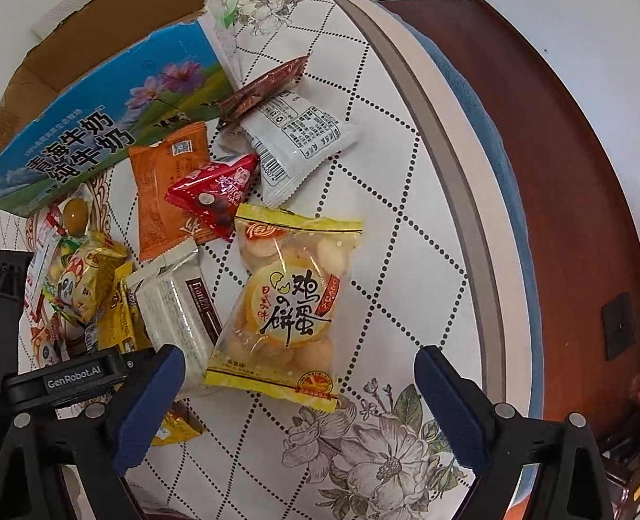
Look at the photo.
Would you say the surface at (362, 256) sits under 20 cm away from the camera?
yes
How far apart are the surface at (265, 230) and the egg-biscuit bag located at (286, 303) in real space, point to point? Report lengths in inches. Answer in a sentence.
The vector from the surface at (265, 230) to the egg-biscuit bag located at (286, 303) has a length of 1.8 in.
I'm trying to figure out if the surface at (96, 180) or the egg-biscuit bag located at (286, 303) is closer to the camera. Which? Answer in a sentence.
Of the surface at (96, 180) and the egg-biscuit bag located at (286, 303), nearest the camera position is the egg-biscuit bag located at (286, 303).
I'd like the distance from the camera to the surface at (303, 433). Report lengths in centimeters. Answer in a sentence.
In this image, the depth of the surface at (303, 433) is roughly 16.7 cm.
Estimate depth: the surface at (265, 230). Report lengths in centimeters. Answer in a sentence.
In this image, the depth of the surface at (265, 230) is roughly 17.9 cm.
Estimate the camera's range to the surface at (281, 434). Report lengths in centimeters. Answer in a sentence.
The surface at (281, 434) is at a depth of 16.9 cm.
